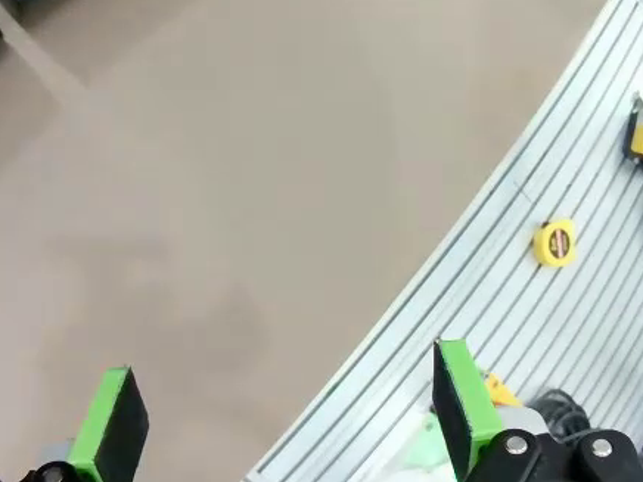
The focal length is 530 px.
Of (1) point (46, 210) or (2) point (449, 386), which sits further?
(1) point (46, 210)

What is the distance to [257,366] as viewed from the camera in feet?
1.380

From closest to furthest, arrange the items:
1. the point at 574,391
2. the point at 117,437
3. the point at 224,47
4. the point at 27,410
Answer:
the point at 117,437, the point at 27,410, the point at 224,47, the point at 574,391

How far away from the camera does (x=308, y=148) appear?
1.429 feet

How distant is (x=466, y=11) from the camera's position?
0.488m

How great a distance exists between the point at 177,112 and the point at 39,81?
0.116 metres

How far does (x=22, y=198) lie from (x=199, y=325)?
0.559 ft

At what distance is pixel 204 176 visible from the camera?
409mm

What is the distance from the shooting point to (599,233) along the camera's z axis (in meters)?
0.715

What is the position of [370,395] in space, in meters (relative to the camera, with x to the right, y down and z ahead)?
(0.058, 0.179, 0.602)

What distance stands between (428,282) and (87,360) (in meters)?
0.395

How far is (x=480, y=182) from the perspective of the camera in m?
0.487

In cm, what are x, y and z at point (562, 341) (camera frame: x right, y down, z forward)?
(33.8, 14.1, 69.2)

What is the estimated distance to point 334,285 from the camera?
442 millimetres

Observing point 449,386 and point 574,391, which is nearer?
point 449,386

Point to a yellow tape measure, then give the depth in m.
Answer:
(555, 242), 0.665 m

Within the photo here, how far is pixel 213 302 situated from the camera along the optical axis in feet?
1.347

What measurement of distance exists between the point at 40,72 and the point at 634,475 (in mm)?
437
